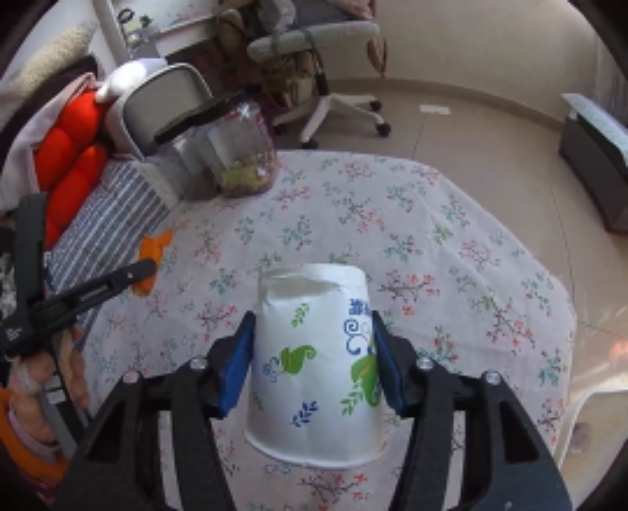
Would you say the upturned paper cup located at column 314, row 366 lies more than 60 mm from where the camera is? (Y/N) Y
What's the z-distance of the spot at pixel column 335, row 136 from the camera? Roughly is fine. ~967 mm
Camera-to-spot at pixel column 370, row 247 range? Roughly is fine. ~262 mm
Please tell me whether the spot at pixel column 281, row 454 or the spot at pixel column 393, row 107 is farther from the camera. The spot at pixel column 393, row 107
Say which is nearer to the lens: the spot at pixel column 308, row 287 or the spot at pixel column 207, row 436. The spot at pixel column 207, row 436
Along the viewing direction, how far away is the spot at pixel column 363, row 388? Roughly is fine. ~81 mm
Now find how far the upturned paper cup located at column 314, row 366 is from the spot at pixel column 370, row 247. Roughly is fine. ~196 mm
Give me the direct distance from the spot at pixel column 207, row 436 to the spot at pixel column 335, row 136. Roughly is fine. ~1091 mm
